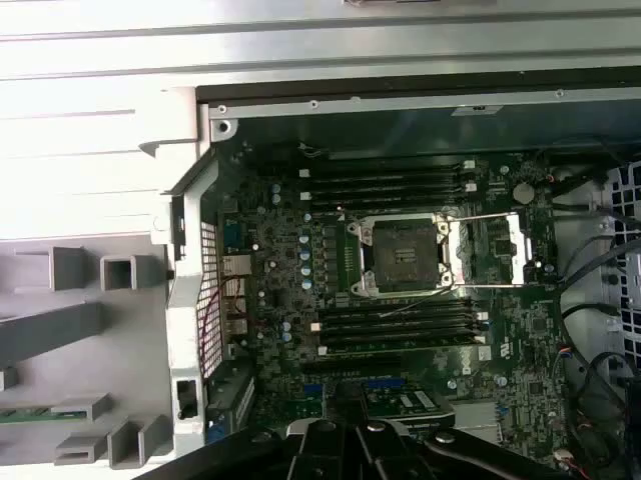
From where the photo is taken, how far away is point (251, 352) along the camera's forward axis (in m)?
0.358

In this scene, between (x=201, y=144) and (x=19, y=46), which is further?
(x=19, y=46)

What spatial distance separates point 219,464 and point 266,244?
0.905ft

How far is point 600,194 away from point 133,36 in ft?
1.594

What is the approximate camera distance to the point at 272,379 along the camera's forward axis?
359 mm

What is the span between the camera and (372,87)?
21.6 centimetres

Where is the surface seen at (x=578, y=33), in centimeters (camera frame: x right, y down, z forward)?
(26.0, -21.1, 39.4)

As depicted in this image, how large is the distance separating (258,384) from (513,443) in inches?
9.46

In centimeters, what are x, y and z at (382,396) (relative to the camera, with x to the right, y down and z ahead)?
(5.3, 12.6, 32.8)

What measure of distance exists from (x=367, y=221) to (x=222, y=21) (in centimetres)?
24.3

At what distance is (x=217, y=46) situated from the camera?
387 millimetres

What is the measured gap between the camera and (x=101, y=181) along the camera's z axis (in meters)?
0.381

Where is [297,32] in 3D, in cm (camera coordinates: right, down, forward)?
(-2.0, -20.9, 38.9)

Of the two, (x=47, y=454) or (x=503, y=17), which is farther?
(x=503, y=17)

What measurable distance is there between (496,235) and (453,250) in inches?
1.88

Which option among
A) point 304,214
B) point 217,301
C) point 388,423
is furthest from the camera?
point 304,214

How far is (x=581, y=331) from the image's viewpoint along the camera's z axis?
0.381 metres

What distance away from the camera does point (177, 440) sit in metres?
0.207

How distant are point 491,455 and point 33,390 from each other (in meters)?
0.419

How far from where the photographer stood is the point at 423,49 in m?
0.391

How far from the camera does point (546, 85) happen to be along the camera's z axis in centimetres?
21.8

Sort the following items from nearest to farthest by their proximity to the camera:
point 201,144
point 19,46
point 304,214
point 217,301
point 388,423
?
point 388,423 → point 201,144 → point 217,301 → point 304,214 → point 19,46

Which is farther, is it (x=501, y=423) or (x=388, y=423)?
(x=501, y=423)
